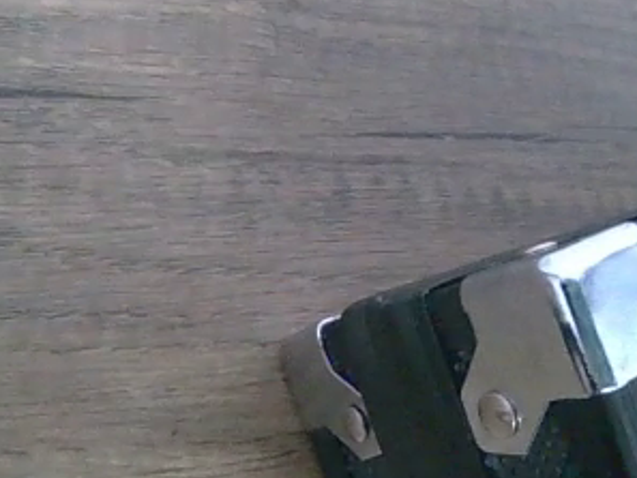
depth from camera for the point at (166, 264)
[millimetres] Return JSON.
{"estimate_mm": 136}

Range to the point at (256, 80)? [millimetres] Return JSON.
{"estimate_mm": 155}

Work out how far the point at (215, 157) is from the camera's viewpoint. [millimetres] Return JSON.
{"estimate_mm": 146}

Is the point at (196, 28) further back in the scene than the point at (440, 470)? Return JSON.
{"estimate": true}

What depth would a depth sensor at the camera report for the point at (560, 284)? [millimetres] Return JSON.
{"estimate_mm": 92}

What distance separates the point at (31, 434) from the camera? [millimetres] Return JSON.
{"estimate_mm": 118}

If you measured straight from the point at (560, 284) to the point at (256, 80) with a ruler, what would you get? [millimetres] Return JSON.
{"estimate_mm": 81}

